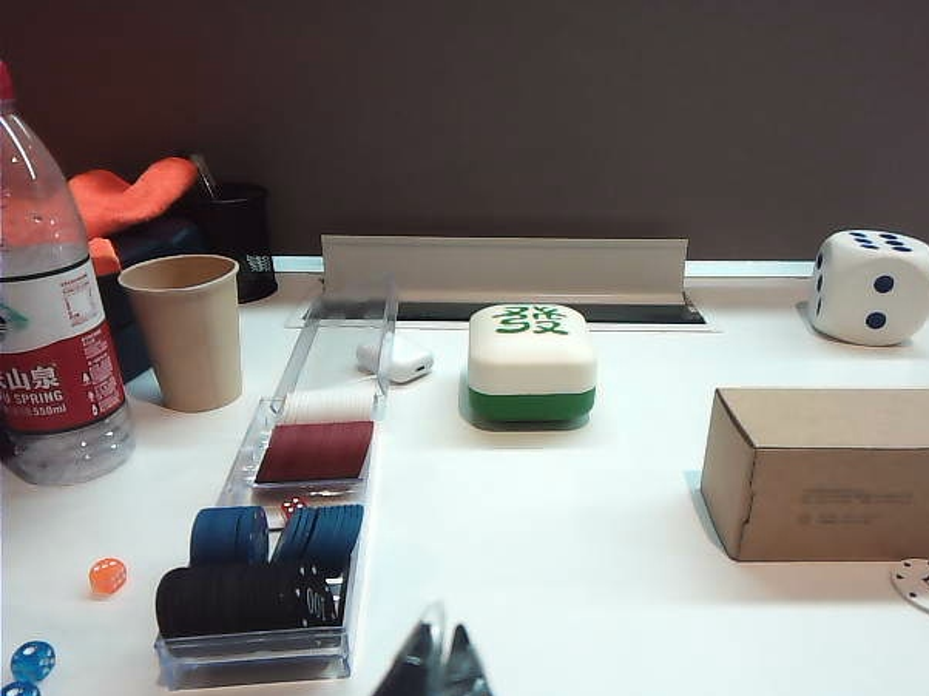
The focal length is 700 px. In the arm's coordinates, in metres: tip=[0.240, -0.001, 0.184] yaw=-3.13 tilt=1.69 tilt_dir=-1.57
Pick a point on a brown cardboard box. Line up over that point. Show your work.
Brown cardboard box: at (818, 474)
Spot straight below the gripper: below the picture
Offset right in the picture ~ 0.156 m
Offset up in the picture ~ 0.221 m
Picture right, in the arm's axes = (cos(yaw), sin(yaw)) = (cos(-3.13), sin(-3.13)) = (-1.000, -0.012)
Picture up, in the arm's axes = (-sin(yaw), cos(yaw)) = (0.012, -1.000)
Move = offset right * picture right + offset up * picture up = 0.156 * (-1.000, -0.012) + 0.221 * (0.012, -1.000) = (-0.153, -0.223) m
New position = tip + move = (0.240, -0.001) + (-0.153, -0.223) = (0.087, -0.224) m
Distance to move = sqrt((-0.153)**2 + (-0.223)**2) = 0.270 m
Lined up to begin with (within 0.02 m)? 0.270 >= 0.02, so no
